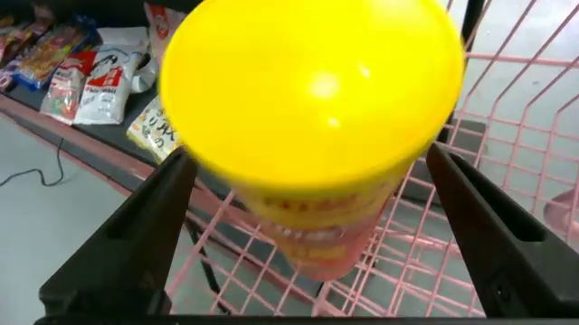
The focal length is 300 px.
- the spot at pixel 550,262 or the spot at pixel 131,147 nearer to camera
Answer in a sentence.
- The spot at pixel 550,262 is nearer the lens.
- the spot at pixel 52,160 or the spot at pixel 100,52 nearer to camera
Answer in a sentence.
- The spot at pixel 100,52 is nearer the lens.
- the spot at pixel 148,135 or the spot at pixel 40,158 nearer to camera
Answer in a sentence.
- The spot at pixel 148,135 is nearer the lens.
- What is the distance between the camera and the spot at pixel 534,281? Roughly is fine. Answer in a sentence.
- Its depth is about 64 millimetres.
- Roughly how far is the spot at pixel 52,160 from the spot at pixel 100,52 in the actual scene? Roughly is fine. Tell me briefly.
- approx 956 millimetres
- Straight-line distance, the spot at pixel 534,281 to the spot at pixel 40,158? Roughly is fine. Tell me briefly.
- Approximately 1717 millimetres.
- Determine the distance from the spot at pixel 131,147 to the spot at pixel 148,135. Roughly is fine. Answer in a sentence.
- They're about 56 millimetres apart.
